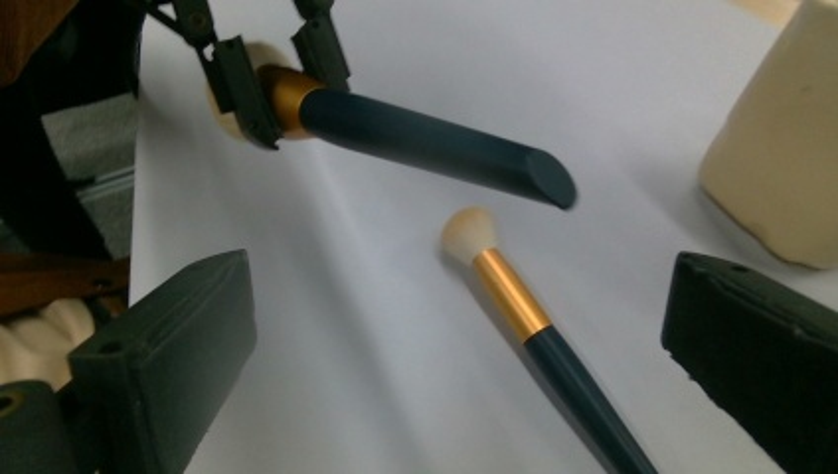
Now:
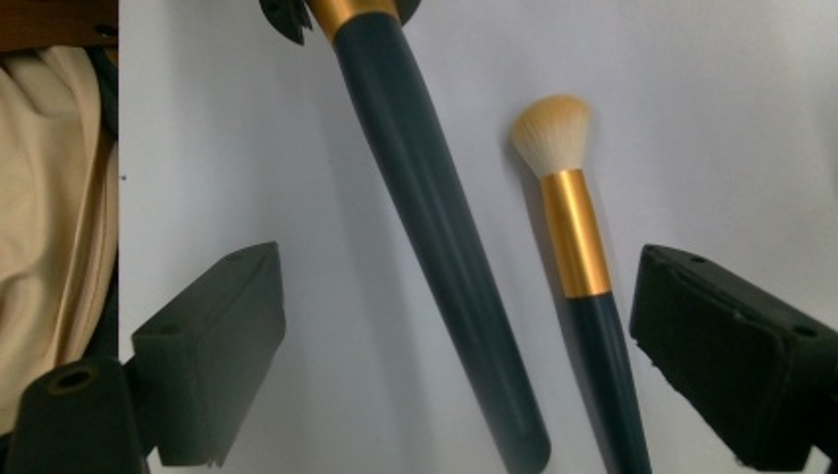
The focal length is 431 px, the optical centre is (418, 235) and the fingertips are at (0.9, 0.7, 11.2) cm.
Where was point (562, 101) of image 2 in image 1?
[467, 209]
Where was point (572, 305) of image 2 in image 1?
[528, 346]
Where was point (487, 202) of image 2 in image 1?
[439, 298]
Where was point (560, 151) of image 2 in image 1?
[476, 237]
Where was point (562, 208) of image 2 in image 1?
[492, 276]
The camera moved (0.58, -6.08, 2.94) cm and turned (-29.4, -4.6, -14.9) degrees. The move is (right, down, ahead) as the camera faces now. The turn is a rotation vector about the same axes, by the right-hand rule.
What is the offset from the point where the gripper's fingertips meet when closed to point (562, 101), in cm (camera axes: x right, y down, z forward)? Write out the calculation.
Same point in image 1: (467, 209)
Lens distortion: small
Without the rotation = (467, 209) rotated by (29.4, 4.6, 14.9) degrees = (554, -20)
Parallax in y = -20 - 101 = -121 px
Pixels from centre = -20 - 235 = -255 px
Depth = (focal length * move down - pixels from centre * move ahead) / parallax = (431 * (-6.08) - (-255) * 2.94) / (-121) = (-2620.48 - (-749.7)) / (-121) = -1870.78 / (-121) = 15.5 cm
Right of the camera = (x - centre x) * depth / focal length = (562 - 418) * 15.5 / 431 = 5.2 cm
Down from the camera = (y - centre y) * depth / focal length = (101 - 235) * 15.5 / 431 = -4.8 cm
Offset = (right, down, depth) - fingertips = (5.2, -4.8, 15.5) - (0.9, 0.7, 11.2) = (4.3, -5.5, 4.3) cm
Between the fingers? no
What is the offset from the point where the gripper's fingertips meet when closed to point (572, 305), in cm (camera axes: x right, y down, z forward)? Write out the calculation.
Same point in image 1: (528, 346)
Lens distortion: small
Without the rotation = (528, 346) rotated by (29.4, 4.6, 14.9) degrees = (561, 152)
Parallax in y = 152 - 305 = -153 px
Pixels from centre = 152 - 235 = -83 px
Depth = (focal length * move down - pixels from centre * move ahead) / parallax = (431 * (-6.08) - (-83) * 2.94) / (-153) = (-2620.48 - (-244.02)) / (-153) = -2376.46 / (-153) = 15.5 cm
Right of the camera = (x - centre x) * depth / focal length = (572 - 418) * 15.5 / 431 = 5.5 cm
Down from the camera = (y - centre y) * depth / focal length = (305 - 235) * 15.5 / 431 = 2.5 cm
Offset = (right, down, depth) - fingertips = (5.5, 2.5, 15.5) - (0.9, 0.7, 11.2) = (4.6, 1.8, 4.3) cm
Between the fingers? no
